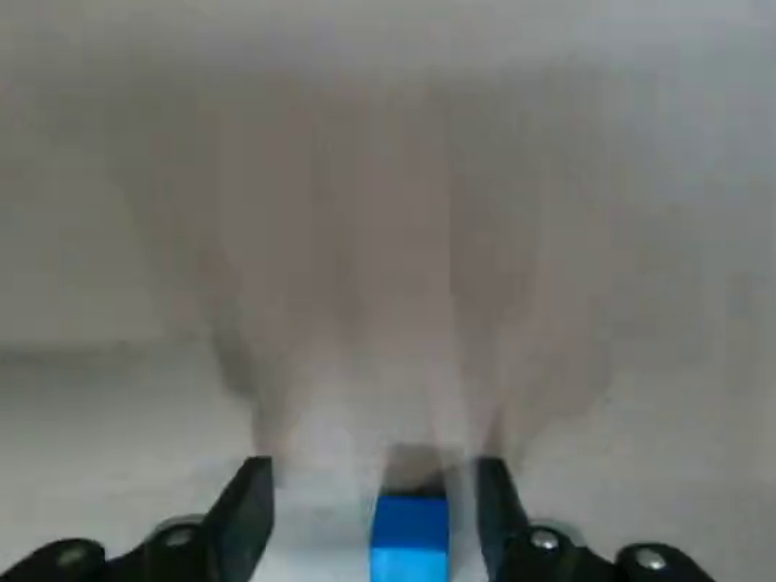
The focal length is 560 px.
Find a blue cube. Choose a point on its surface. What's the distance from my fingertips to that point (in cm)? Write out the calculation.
Where the fingertips would meet: pixel (376, 483), depth ≈ 15.6 cm
Blue cube: pixel (410, 561), depth ≈ 13.7 cm
Forward = object depth - fingertip depth = 13.7 - 15.6 = -1.9 cm
Right of the fingertips ≈ 0.9 cm
Down from the fingertips ≈ 1.3 cm
Total distance = √(forward² + right² + down²) = √((-1.9)² + 0.9² + 1.3²) = 2.5 cm
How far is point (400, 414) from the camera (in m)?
0.148
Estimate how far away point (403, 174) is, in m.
0.128
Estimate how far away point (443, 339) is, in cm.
14.0
